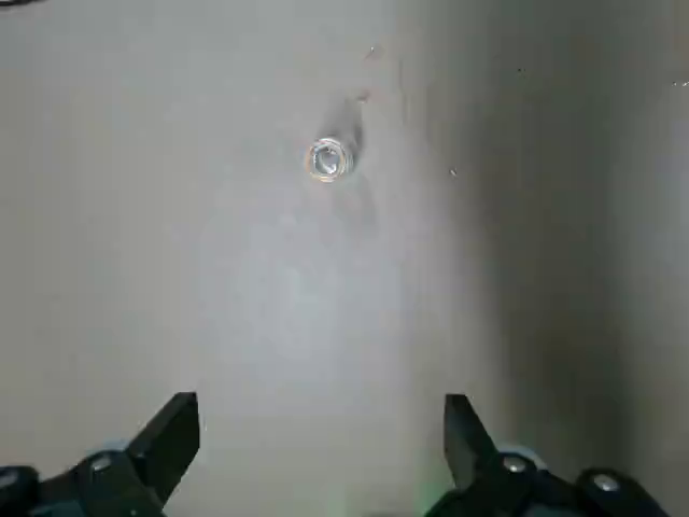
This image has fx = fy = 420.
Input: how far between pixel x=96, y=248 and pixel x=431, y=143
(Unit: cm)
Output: 49.1
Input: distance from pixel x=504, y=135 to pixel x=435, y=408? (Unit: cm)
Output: 39.5
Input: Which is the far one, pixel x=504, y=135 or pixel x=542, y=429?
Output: pixel x=542, y=429
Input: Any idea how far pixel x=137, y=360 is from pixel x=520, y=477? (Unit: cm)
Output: 66.0
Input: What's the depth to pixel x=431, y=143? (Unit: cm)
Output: 53.3
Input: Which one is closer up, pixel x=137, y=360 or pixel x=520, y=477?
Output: pixel x=520, y=477
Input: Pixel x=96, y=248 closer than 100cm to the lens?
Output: yes
